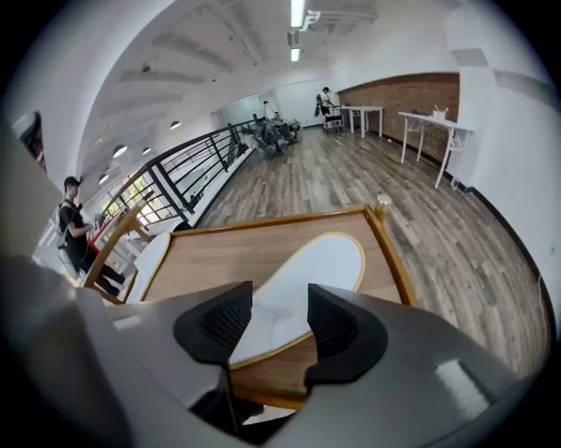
Who's farther from the camera here, the point at column 358, row 199 or the wooden table at pixel column 219, row 255? -> point at column 358, row 199
Which has more distance from the camera: the point at column 263, row 213 or the point at column 347, row 282? -> point at column 263, row 213
Identify whichever of the point at column 173, row 204 and the point at column 319, row 244 lies farther from the camera. -> point at column 173, row 204
Distance from camera: which is greater, the point at column 312, row 152 or the point at column 252, row 276? -> point at column 312, row 152
